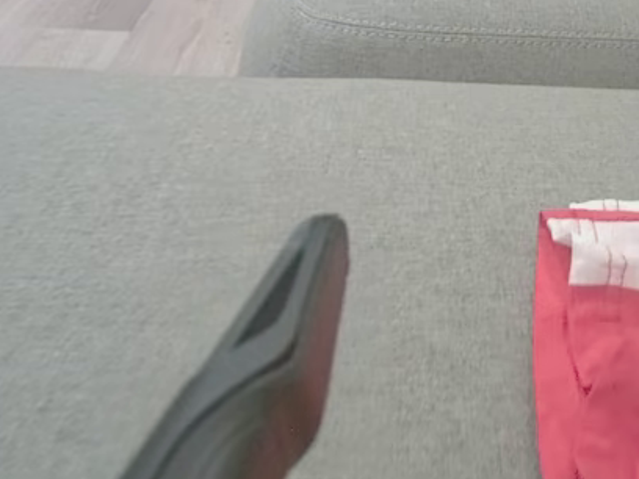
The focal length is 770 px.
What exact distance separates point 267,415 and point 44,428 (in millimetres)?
165

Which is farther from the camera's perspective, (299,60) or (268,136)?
(299,60)

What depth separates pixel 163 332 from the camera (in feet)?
0.824

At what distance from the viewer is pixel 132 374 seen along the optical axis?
0.786 feet

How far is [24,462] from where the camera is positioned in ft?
0.724

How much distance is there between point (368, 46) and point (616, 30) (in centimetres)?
17.9

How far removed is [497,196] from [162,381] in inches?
5.47

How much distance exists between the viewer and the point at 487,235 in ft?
0.905

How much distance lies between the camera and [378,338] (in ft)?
0.791

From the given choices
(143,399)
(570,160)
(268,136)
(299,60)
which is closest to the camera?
(143,399)

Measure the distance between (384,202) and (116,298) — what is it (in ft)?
0.322

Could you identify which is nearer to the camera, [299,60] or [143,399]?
[143,399]

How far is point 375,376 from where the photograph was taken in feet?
0.758

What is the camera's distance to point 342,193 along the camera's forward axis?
0.302 meters

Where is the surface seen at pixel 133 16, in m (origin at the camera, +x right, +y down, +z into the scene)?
(-0.295, -0.365, 1.302)

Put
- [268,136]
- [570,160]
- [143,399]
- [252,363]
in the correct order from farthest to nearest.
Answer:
1. [268,136]
2. [570,160]
3. [143,399]
4. [252,363]

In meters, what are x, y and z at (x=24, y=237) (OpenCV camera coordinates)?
(-0.100, -0.002, 0.294)

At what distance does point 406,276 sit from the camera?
0.262 meters

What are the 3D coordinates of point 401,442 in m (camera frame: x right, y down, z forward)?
(0.023, 0.055, 0.213)

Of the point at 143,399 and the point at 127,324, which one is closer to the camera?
the point at 143,399

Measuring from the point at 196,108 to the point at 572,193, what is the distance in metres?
0.179

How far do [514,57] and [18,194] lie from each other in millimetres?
339

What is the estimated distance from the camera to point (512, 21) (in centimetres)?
52.2
